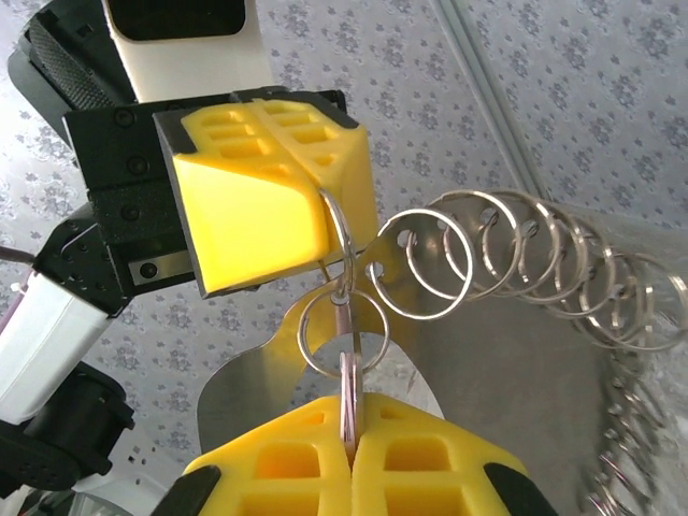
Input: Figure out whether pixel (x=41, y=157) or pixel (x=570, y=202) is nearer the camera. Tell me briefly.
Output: Pixel (x=41, y=157), it seems.
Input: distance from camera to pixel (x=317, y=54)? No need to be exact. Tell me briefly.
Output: Pixel (x=317, y=54) sits about 69 cm away.
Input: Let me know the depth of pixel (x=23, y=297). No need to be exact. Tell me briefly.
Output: Its depth is about 27 cm.
